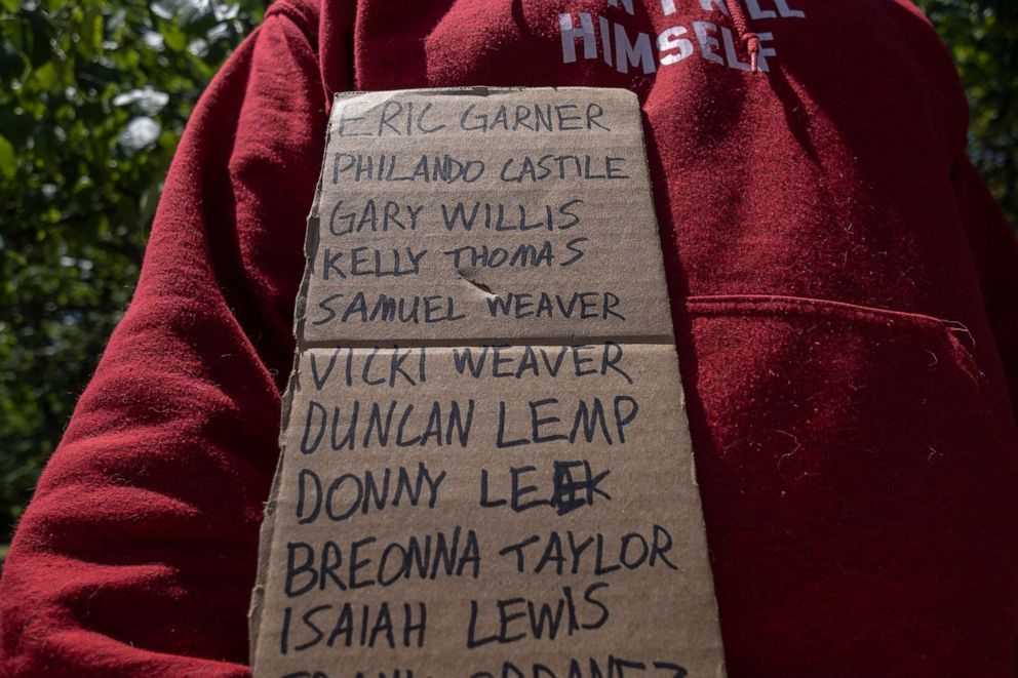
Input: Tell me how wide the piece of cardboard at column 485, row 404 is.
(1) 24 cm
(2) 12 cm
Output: (1) 24 cm
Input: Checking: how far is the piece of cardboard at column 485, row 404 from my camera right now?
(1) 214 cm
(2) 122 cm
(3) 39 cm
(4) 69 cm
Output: (4) 69 cm
